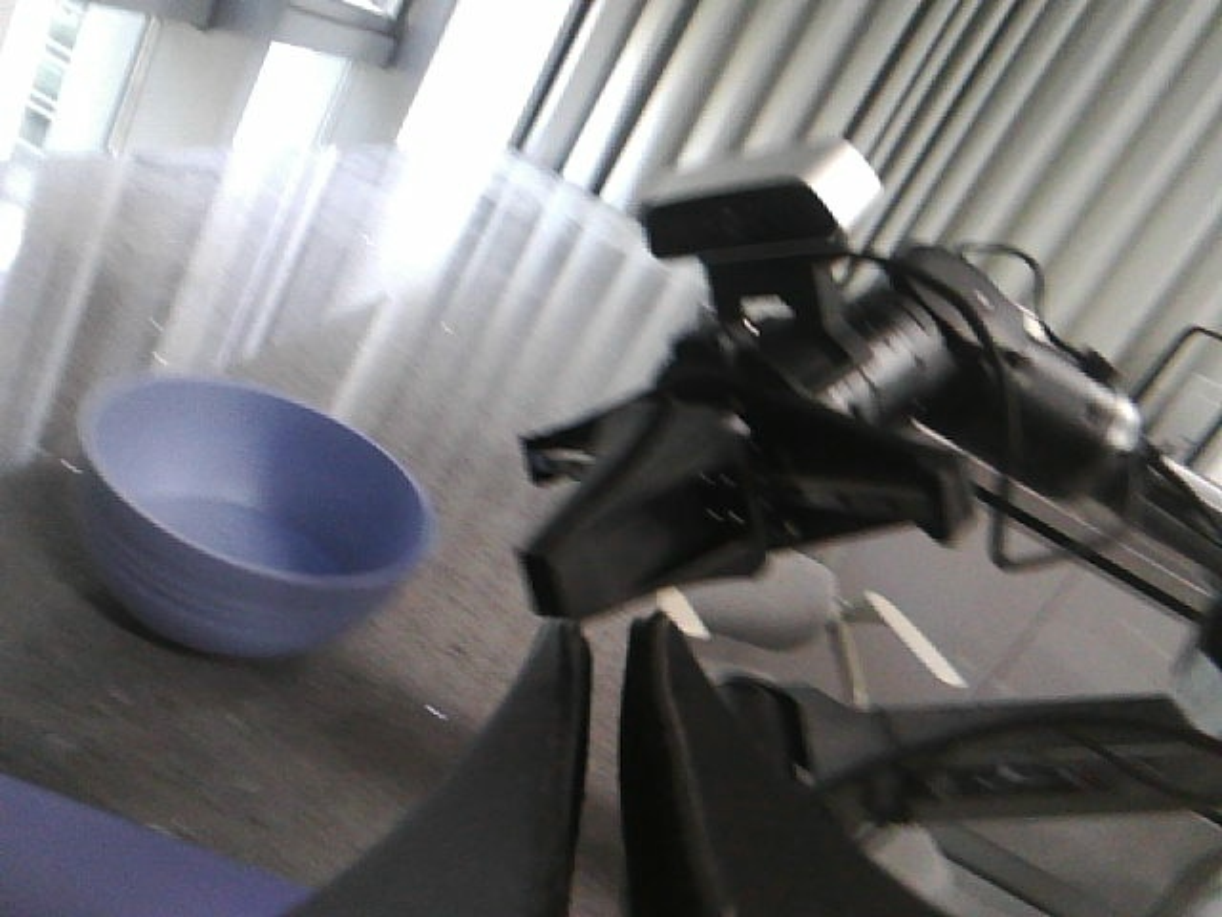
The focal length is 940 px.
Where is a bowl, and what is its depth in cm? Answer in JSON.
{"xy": [249, 524], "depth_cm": 44.9}
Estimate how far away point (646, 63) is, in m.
2.456
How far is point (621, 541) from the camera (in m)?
0.267
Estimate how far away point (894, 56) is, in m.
2.315
